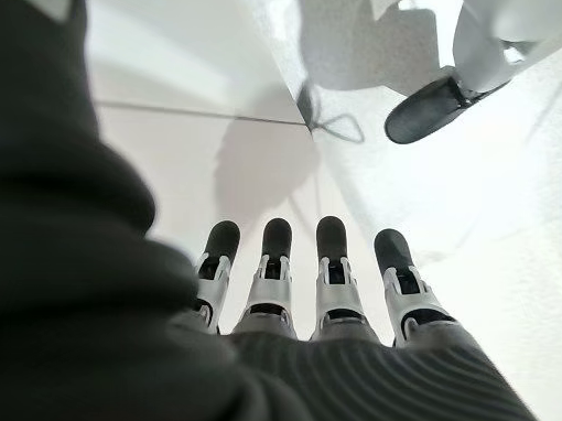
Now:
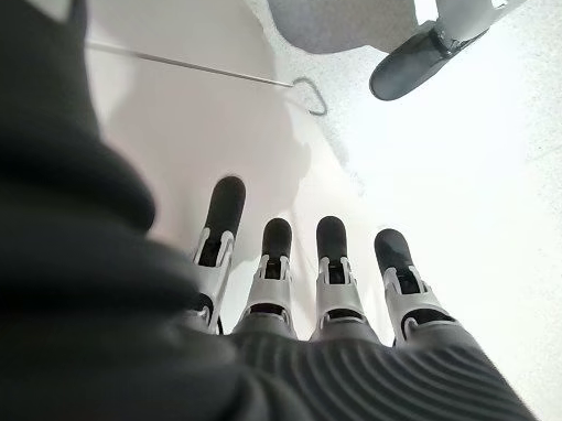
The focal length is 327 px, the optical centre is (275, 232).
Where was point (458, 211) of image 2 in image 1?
[471, 264]
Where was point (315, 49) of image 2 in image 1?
[332, 87]
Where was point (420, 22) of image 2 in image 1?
[441, 66]
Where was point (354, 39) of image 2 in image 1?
[371, 80]
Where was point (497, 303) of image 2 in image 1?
[508, 368]
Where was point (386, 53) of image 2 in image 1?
[404, 96]
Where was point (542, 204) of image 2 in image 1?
out of view
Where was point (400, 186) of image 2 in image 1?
[409, 232]
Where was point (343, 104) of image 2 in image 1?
[355, 143]
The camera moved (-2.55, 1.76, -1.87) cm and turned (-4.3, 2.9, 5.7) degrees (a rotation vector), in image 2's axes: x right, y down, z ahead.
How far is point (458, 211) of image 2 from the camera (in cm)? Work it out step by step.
In image 1: (471, 264)
Lens distortion: small
Corrected for the turn = (471, 264) rotated by (4.3, -2.9, -5.7) degrees = (450, 221)
Shift in y = 221 - 211 = 10 px
Pixels from centre = 221 - 232 = -11 px
Depth = (focal length * move down - pixels from centre * move ahead) / shift = (327 * 1.76 - (-11) * (-1.87)) / 10 = (575.52 - 20.57) / 10 = 554.95 / 10 = 55.5 cm
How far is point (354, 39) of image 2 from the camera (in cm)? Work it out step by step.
In image 1: (371, 80)
Lens distortion: small
Corrected for the turn = (371, 80) rotated by (4.3, -2.9, -5.7) degrees = (340, 43)
Shift in x = 340 - 354 = -14 px
Pixels from centre = 340 - 275 = 65 px
Depth = (focal length * move right - pixels from centre * move ahead) / shift = (327 * (-2.55) - 65 * (-1.87)) / (-14) = (-833.85 - (-121.55)) / (-14) = -712.3 / (-14) = 50.9 cm
